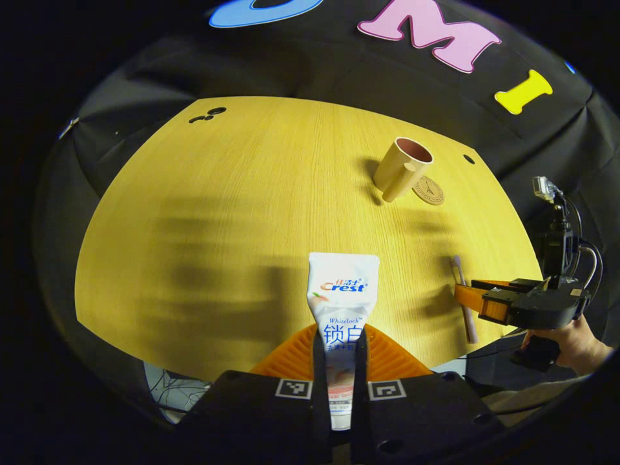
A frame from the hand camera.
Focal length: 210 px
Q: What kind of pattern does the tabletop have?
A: Wood grain
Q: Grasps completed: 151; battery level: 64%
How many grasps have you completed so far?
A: I have completed 151 grasps so far.
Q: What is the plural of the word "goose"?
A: Geese
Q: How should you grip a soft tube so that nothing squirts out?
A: Gently, without squeezing hard
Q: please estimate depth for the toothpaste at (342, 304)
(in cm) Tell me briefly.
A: 11.8 centimetres from the camera.
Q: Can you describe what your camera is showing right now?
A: My gripper is holding a tube of Crest toothpaste over a yellowish wooden table with a mug and a round coaster on it, while another gripper held by a person's hand is at the right.
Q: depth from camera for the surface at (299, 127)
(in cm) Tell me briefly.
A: Roughly 43.8 centimetres from the viewpoint.
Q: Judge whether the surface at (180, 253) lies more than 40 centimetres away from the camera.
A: No
